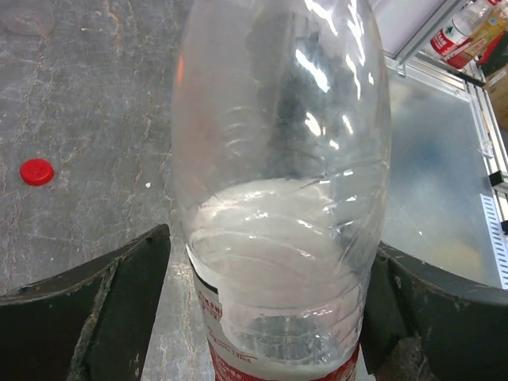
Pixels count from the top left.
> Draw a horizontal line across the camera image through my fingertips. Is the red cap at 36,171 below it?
No.
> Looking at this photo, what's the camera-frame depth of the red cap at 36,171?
It's about 36.1 centimeters away.
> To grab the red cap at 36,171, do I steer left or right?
It's left for the red cap at 36,171.
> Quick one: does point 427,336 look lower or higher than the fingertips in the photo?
Point 427,336 is lower in the photo.
